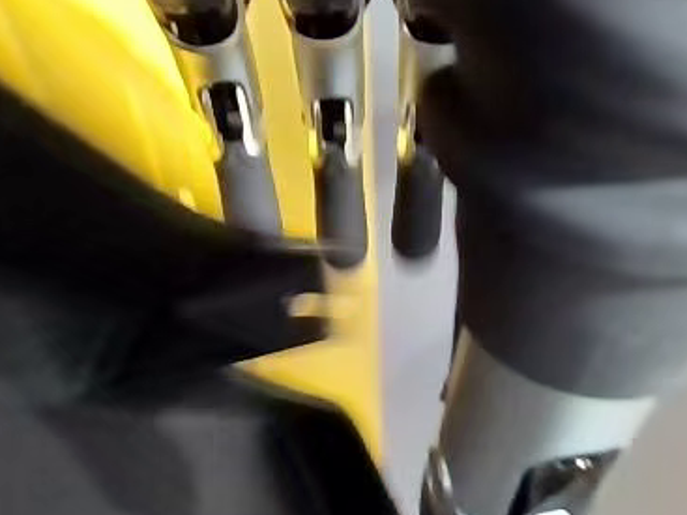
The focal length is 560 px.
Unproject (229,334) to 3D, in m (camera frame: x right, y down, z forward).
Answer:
(-0.019, 0.013, 0.096)

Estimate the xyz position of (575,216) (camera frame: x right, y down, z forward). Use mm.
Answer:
(22, -4, 52)

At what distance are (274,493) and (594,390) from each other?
60 mm

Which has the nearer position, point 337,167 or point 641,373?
point 641,373

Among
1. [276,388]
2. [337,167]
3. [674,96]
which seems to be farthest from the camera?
[337,167]

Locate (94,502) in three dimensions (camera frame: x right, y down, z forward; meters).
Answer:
(-0.029, 0.029, 0.069)

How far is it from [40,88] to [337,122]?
0.077 metres

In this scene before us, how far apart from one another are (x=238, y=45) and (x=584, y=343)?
0.098 metres

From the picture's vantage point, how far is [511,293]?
0.195ft

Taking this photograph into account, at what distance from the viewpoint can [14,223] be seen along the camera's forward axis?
7.0cm

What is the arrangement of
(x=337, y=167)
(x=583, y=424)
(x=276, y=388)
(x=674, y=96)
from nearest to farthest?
(x=674, y=96)
(x=583, y=424)
(x=276, y=388)
(x=337, y=167)

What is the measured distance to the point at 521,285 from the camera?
5.8cm

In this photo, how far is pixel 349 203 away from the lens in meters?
0.164

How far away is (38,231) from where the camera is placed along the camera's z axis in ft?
0.239

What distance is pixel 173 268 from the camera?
9.0cm

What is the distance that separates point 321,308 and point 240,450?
0.038 metres

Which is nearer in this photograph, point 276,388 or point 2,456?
point 2,456

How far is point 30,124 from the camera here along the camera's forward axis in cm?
7.8

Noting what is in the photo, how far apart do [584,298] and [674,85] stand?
0.022 meters

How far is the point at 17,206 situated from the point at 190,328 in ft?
0.098

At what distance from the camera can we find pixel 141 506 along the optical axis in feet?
0.250

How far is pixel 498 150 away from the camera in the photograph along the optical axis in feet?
0.175

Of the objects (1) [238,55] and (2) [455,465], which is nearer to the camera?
(2) [455,465]
